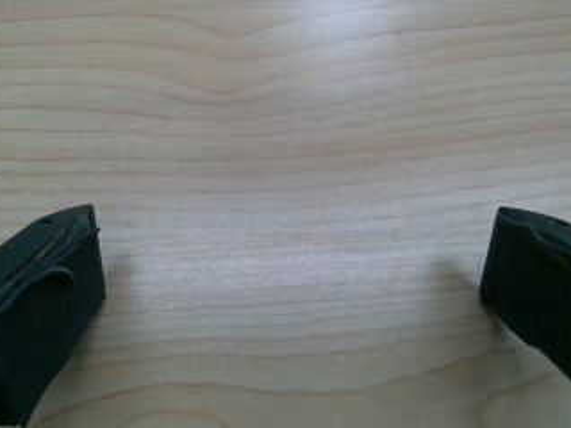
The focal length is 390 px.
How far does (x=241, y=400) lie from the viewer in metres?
0.09

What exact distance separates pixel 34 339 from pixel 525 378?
10.2 centimetres

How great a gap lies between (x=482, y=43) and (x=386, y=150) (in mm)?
57

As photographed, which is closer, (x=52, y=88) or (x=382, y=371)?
(x=382, y=371)

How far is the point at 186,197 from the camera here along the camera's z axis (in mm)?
105

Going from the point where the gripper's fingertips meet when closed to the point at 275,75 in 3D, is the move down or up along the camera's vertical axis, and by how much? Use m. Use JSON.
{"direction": "up", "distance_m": 0.046}

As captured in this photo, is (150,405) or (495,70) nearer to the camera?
(150,405)

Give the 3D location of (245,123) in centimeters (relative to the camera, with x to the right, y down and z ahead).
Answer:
(-1.2, -2.7, 11.6)

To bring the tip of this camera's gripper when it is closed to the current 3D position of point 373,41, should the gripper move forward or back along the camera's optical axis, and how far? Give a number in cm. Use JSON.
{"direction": "forward", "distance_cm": 2.1}

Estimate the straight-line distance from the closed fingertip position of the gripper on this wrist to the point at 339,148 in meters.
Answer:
0.03

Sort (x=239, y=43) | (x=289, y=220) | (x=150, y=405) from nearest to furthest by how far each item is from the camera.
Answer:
(x=150, y=405)
(x=289, y=220)
(x=239, y=43)

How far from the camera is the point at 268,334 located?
0.301ft

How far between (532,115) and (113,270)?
0.13 meters

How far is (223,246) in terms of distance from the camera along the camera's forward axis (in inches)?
3.93

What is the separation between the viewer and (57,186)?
10.3 centimetres

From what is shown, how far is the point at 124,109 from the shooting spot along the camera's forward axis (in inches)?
4.53

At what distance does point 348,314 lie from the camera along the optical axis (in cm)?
9.5

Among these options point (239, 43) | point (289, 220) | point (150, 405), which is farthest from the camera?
point (239, 43)

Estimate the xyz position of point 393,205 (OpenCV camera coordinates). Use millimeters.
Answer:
(29, -2, 108)

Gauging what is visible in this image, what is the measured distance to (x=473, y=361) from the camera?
0.09 metres

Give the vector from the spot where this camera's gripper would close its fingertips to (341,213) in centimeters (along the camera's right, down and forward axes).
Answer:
(1.5, -0.2, -0.6)

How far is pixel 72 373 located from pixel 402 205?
0.303 feet

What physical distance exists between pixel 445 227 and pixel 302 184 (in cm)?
3.9

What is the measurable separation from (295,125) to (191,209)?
40 millimetres

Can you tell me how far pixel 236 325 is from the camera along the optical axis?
92mm

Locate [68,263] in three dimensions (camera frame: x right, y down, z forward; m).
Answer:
(-0.041, 0.009, 0.069)
